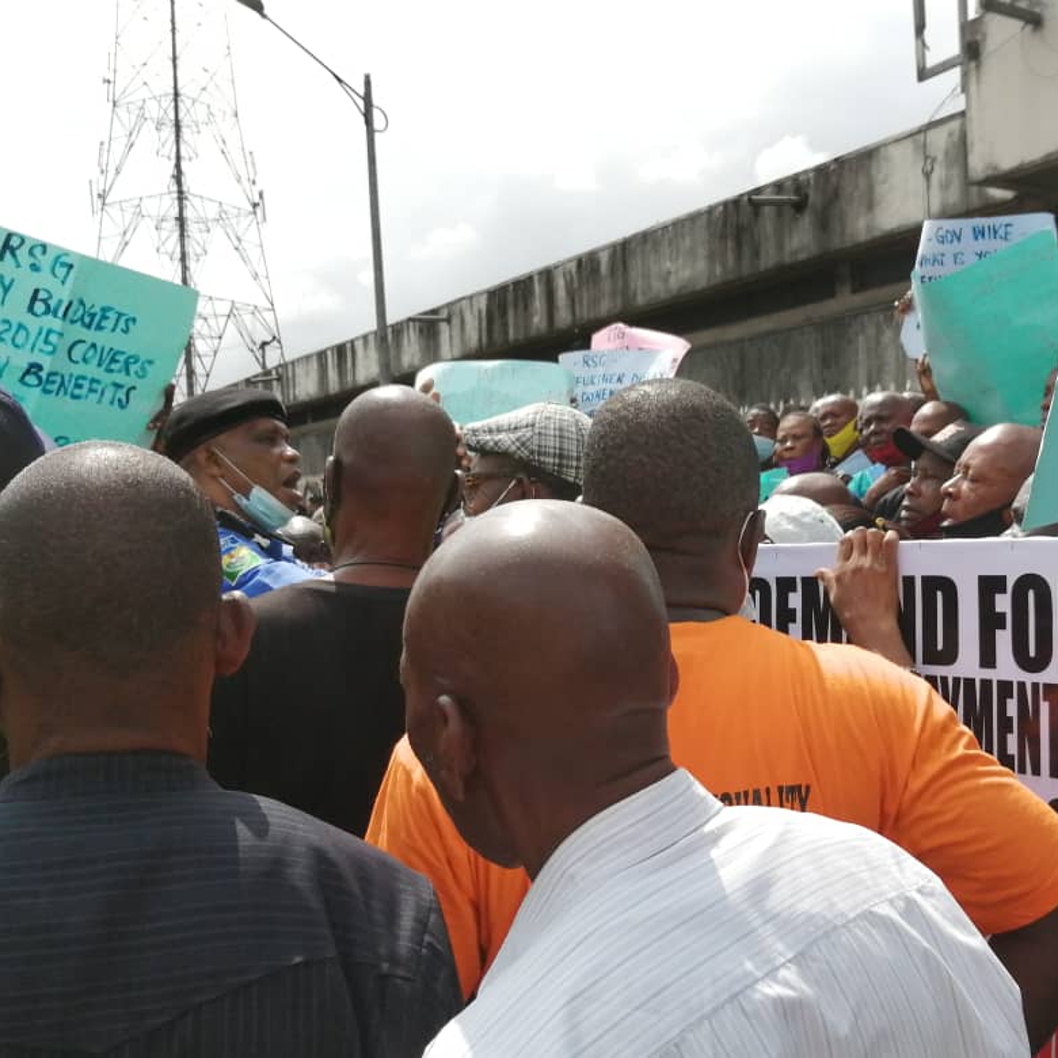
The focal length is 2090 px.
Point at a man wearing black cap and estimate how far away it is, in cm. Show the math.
Location: (243, 482)
Opposite edges: (216, 389), (273, 589)
Apparent span = sqrt((273 - 216)**2 + (589 - 389)**2) = 208 px
True span ~ 44.1 cm
Depth = focal length * true span / apparent span = 2090 * 44.1 / 208 = 443.1 cm
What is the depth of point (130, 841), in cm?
243.6
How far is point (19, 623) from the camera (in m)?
2.519
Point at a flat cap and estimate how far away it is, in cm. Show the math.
Location: (535, 437)
Opposite edges: (464, 429), (586, 445)
Apparent span = sqrt((586 - 464)**2 + (445 - 429)**2) = 123 px
True span ~ 22.4 cm
Depth = focal length * true span / apparent span = 2090 * 22.4 / 123 = 380.6 cm
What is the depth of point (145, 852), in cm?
243.2
